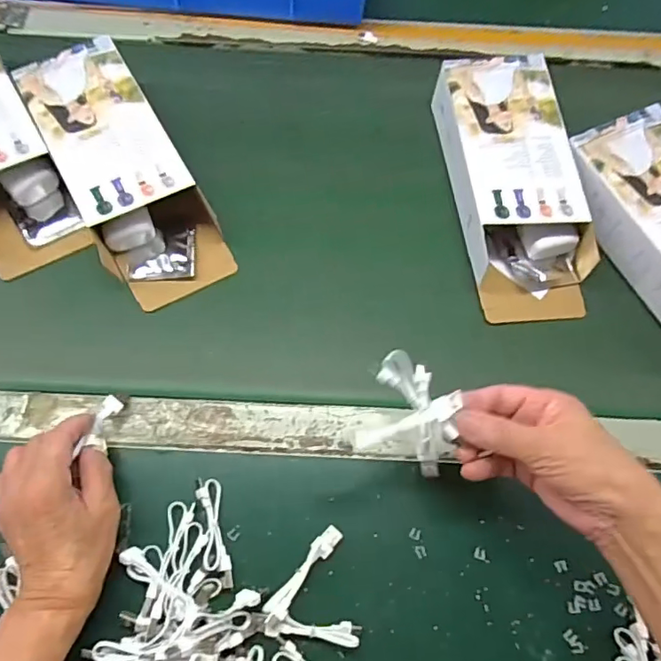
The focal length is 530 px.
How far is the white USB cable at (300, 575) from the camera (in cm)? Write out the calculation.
Opposite edges: (337, 528), (271, 614)
Physical span ≈ 7.8 cm
Span in the image = √((337 - 271)² + (614 - 528)²) = 108 px
Distance = focal length × physical span / span in the image = 530 × 7.8 / 108 = 38.3 cm
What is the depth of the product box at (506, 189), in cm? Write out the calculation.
Opposite edges: (483, 58), (551, 320)
Physical span ≈ 24.9 cm
Span in the image = √((551 - 483)² + (320 - 58)²) = 271 px
Distance = focal length × physical span / span in the image = 530 × 24.9 / 271 = 48.7 cm
